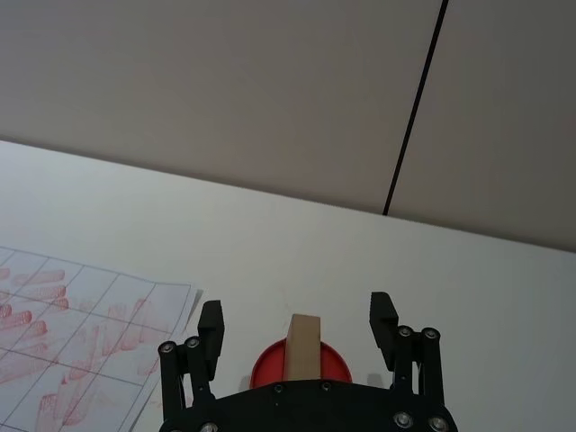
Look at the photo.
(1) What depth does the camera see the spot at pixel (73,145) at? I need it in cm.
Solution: 42 cm
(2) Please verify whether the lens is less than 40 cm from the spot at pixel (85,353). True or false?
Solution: true
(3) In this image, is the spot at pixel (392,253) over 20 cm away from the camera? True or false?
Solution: true
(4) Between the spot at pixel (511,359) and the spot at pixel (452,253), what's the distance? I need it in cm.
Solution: 9 cm
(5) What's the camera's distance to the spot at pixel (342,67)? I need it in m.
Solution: 0.29 m
